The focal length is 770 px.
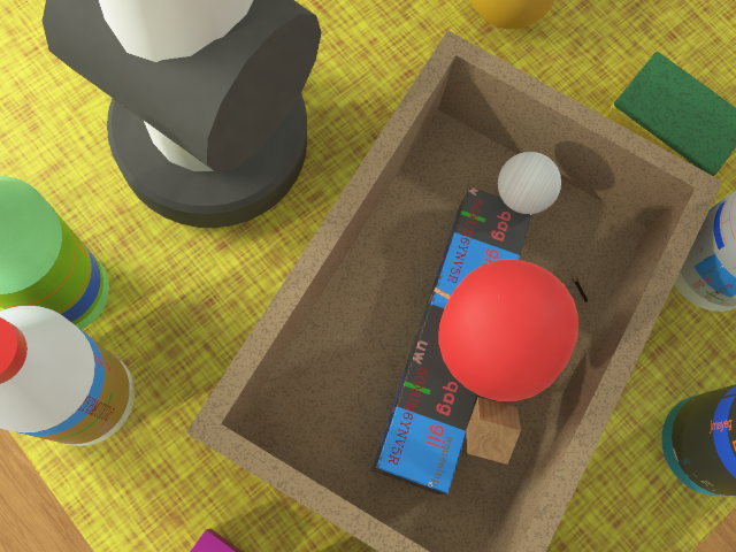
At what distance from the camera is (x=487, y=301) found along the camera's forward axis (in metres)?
0.410

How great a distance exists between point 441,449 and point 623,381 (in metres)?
0.114

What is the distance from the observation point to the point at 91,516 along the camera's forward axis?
0.474m

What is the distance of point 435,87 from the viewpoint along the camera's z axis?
1.609 feet

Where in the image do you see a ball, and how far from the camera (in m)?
[529, 183], 0.476 m

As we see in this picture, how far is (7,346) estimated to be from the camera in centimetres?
33.7

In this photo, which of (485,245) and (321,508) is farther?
(485,245)

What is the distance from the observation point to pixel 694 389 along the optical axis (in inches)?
20.71

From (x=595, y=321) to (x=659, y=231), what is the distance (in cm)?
7.4

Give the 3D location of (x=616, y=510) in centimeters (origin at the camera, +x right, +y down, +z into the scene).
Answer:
(16.1, 15.1, 50.0)

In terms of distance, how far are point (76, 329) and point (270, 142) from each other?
18.9cm

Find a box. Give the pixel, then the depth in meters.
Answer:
[428,382], 0.472 meters

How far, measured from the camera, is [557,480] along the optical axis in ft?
1.404

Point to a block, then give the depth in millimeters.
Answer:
[492,430], 436 millimeters

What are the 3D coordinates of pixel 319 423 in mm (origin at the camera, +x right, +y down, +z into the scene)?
(-31, 95, 497)

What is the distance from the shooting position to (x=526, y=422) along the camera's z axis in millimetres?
508

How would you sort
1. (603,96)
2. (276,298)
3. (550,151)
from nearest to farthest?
(276,298) → (550,151) → (603,96)

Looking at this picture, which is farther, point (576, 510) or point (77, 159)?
point (77, 159)

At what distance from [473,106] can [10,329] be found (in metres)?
0.336

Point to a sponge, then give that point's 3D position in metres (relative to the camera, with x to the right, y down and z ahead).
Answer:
[677,114], at (0.217, -0.113, 0.540)

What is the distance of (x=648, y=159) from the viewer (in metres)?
0.488
